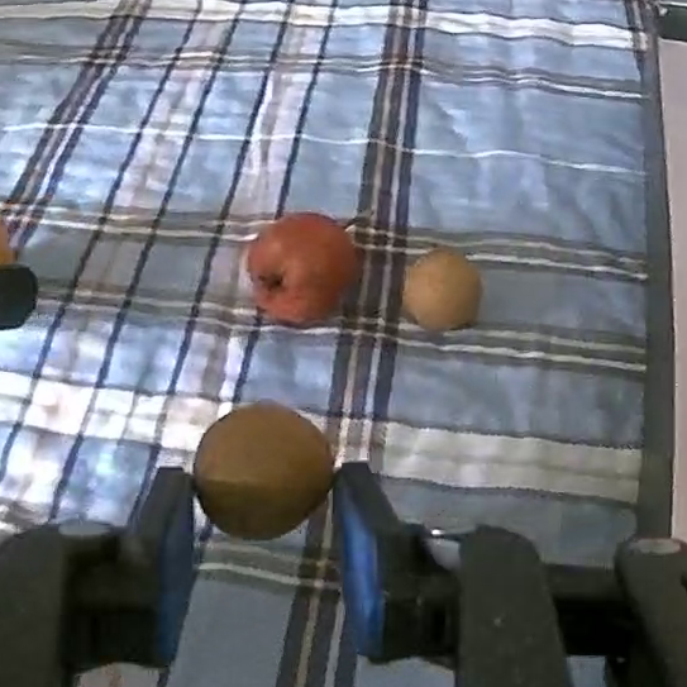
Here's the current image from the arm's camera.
[request] Working right-to-left across the frame, which of the red apple at (300, 261) and the brown kiwi-like fruit at (440, 289) gets handled last, the red apple at (300, 261) or the brown kiwi-like fruit at (440, 289)? Format: JSON
[reply] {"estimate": "the red apple"}
[request] To list the red apple at (300, 261) after the brown kiwi-like fruit at (440, 289) when naming things across the image from one edge to the other, which edge, right or left, do you begin at? Format: JSON
[reply] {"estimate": "right"}
